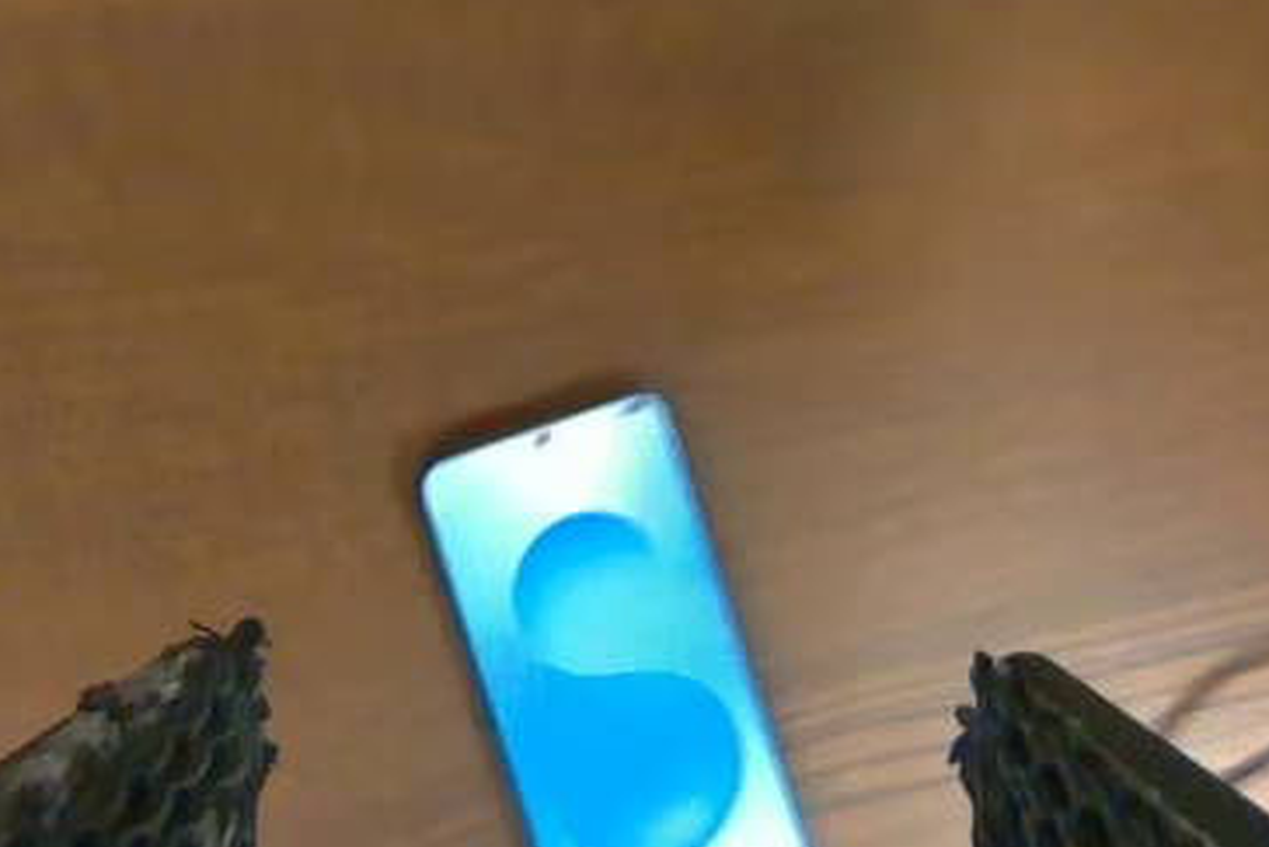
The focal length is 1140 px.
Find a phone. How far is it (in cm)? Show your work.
Location: (559, 507)
Edge pixels: (496, 725), (741, 646)
Apparent size = √((741 − 496)² + (725 − 646)²) = 257 px
Physical size ≈ 7.3 cm
Distance = focal length × physical size ÷ apparent size = 1140 × 7.3 ÷ 257 = 32.4 cm
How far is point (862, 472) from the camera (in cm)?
35.4
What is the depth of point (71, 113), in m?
0.303
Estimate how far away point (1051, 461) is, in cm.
37.2
